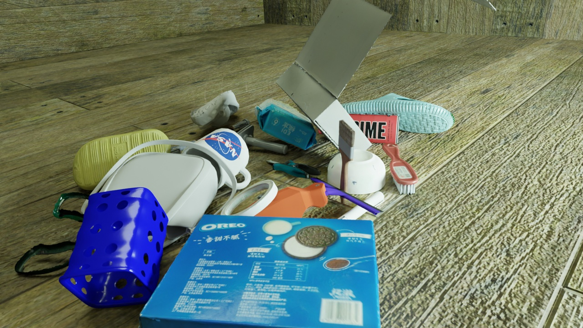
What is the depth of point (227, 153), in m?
0.72
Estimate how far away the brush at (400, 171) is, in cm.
77.4
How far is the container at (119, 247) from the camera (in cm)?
49.7
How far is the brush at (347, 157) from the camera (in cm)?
65.4
